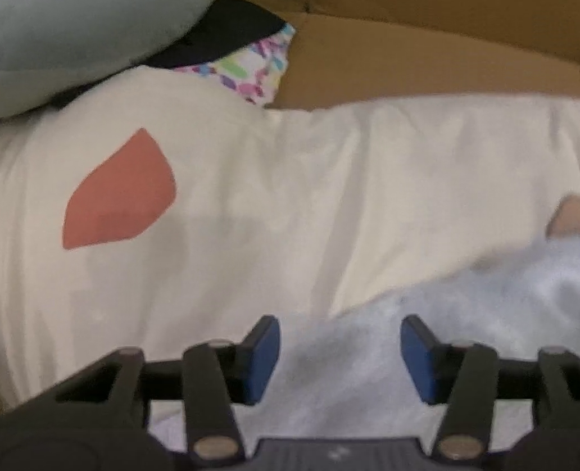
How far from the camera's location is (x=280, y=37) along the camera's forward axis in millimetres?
355

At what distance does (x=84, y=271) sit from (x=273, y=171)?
5.17 inches

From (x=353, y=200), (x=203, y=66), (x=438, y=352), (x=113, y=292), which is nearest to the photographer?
(x=438, y=352)

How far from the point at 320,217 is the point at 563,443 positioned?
0.645ft

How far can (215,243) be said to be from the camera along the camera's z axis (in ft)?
0.750

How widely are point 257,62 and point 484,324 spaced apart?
0.268 meters

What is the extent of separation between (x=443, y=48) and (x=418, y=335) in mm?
320

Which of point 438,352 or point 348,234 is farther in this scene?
point 348,234

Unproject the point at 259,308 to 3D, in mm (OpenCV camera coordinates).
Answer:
(-16, 38, 214)

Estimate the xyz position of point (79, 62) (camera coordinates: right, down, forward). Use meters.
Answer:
(-0.144, -0.112, 0.233)

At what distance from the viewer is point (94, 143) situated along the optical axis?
23.6cm

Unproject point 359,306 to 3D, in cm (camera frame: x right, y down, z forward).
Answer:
(3.5, 3.7, 20.8)

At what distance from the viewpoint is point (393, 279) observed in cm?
21.6

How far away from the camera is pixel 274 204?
24.4 centimetres

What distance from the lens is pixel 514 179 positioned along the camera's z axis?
23.4 cm

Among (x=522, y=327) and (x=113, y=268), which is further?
(x=113, y=268)

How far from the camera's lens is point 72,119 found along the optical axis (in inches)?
9.48

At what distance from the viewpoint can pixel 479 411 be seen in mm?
66

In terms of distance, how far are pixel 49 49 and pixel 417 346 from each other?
0.267 meters

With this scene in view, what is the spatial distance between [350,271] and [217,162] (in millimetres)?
104

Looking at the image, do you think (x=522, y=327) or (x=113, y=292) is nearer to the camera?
(x=522, y=327)

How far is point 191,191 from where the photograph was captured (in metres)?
0.237

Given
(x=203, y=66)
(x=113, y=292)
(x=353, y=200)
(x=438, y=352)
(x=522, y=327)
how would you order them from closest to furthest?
1. (x=438, y=352)
2. (x=522, y=327)
3. (x=113, y=292)
4. (x=353, y=200)
5. (x=203, y=66)
